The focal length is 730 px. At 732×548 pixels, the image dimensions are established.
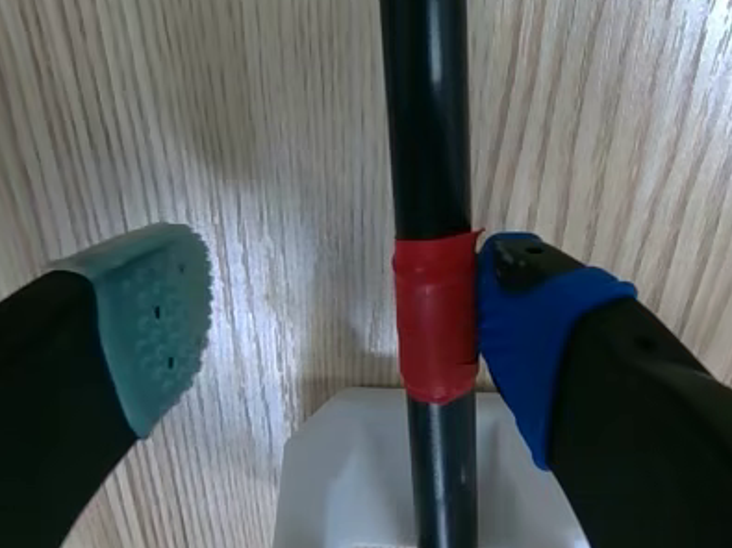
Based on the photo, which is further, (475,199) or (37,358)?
(475,199)

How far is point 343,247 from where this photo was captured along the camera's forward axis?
0.449 feet

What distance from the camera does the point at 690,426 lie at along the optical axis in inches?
2.94

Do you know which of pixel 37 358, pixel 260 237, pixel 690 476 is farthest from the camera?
pixel 260 237

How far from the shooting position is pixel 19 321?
98mm

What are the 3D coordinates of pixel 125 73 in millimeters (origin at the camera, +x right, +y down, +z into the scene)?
(-39, -33, 119)

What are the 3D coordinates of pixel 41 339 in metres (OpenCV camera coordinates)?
(-0.042, 0.008, 0.096)

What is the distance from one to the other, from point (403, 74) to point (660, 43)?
0.043 m

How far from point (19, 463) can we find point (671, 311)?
0.381 feet

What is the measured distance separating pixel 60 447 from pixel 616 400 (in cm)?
7.4

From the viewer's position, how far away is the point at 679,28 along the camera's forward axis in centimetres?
11.0

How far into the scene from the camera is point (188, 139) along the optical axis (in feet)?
0.413

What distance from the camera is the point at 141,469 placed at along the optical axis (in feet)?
0.571

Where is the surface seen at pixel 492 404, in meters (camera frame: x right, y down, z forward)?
(0.027, 0.027, 0.153)

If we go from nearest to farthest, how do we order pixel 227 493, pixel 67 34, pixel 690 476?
pixel 690 476 → pixel 67 34 → pixel 227 493

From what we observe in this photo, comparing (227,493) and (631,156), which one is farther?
(227,493)

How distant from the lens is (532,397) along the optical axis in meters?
0.108

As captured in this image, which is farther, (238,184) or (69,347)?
(238,184)

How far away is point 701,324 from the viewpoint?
0.471ft

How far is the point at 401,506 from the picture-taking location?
147mm

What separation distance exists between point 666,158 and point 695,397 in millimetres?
59

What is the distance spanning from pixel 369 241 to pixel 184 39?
0.156 feet

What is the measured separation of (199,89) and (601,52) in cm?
6.6
